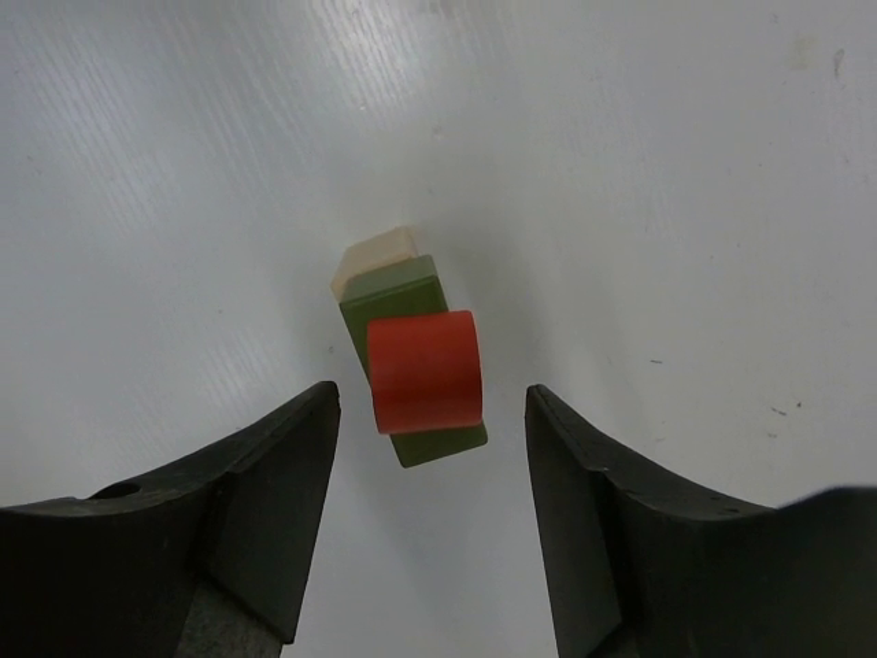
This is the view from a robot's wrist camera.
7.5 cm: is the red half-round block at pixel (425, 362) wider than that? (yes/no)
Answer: no
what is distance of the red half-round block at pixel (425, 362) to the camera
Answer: about 14.9 cm
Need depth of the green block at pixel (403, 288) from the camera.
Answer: about 15.5 cm
